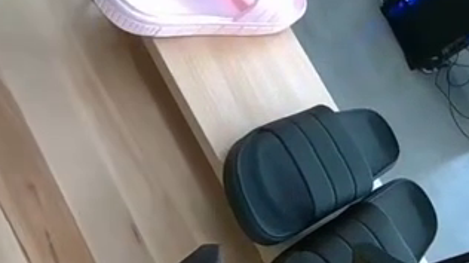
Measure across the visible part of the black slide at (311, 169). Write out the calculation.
Physical size ≈ 8.7 cm
Endpoints: (283, 119), (334, 211)
Size in pixels = √((334 - 283)² + (211 - 119)²) = 105 px
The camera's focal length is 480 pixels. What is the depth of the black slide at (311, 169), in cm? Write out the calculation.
Depth = focal length × physical size / size in pixels = 480 × 8.7 / 105 = 39.8 cm
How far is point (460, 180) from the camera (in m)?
2.676
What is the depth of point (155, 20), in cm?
38.6
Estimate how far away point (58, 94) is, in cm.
39.4
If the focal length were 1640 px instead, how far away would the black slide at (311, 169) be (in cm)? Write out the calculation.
Depth = focal length × physical size / size in pixels = 1640 × 8.7 / 105 = 135.9 cm
